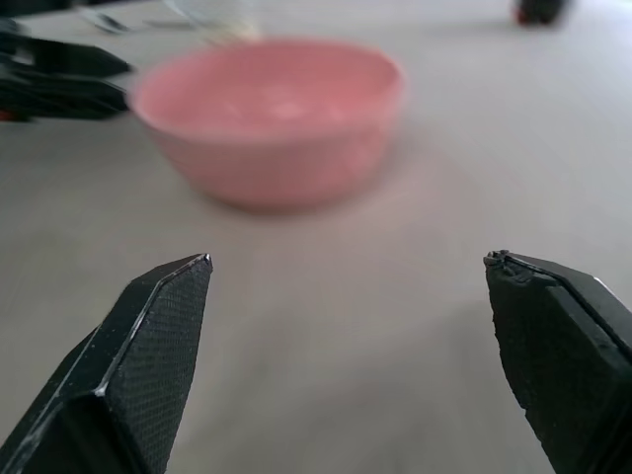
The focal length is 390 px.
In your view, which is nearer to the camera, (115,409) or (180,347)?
(115,409)

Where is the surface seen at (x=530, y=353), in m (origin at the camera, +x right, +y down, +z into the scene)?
(0.044, 0.023, 0.077)

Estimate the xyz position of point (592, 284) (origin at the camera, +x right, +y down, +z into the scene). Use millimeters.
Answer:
(52, 9, 70)

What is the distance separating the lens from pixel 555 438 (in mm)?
70

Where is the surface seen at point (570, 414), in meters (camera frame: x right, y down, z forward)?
(0.044, 0.031, 0.066)

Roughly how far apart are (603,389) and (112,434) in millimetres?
75

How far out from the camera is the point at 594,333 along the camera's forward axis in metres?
0.06

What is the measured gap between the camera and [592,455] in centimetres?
6.3

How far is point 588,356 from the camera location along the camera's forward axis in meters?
0.06

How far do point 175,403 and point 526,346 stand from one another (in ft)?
0.23

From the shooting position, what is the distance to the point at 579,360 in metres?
0.06

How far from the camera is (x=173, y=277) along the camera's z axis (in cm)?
8.0

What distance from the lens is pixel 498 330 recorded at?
9.2 cm

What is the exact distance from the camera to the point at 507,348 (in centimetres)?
8.7

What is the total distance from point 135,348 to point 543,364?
0.240 ft

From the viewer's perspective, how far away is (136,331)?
0.06m

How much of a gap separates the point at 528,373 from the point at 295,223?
0.13 m
